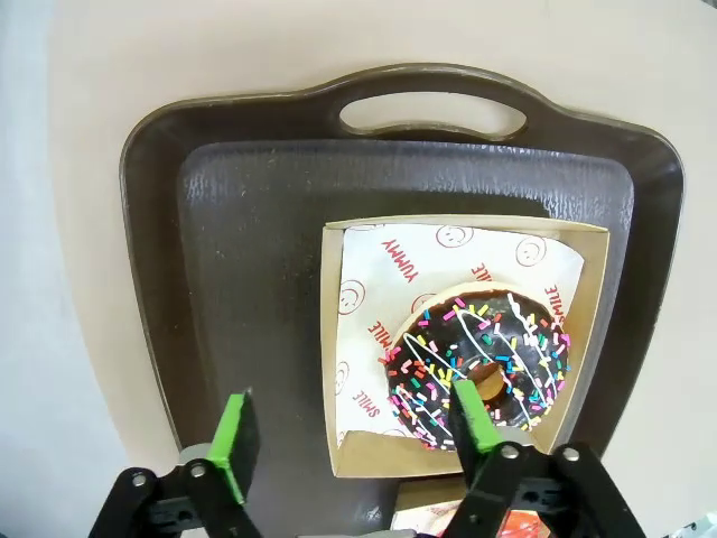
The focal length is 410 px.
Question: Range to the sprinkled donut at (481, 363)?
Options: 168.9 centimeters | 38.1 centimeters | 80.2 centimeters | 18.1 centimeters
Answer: 18.1 centimeters

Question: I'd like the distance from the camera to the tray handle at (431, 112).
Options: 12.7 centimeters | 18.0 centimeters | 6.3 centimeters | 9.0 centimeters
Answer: 18.0 centimeters

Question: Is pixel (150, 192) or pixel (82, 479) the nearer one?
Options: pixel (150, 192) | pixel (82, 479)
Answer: pixel (150, 192)

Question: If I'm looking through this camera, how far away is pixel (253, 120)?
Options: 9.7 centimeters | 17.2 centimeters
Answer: 17.2 centimeters

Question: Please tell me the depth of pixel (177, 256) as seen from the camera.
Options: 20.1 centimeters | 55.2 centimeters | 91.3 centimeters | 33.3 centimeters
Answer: 20.1 centimeters

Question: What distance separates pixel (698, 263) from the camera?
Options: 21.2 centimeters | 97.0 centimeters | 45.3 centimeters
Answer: 21.2 centimeters

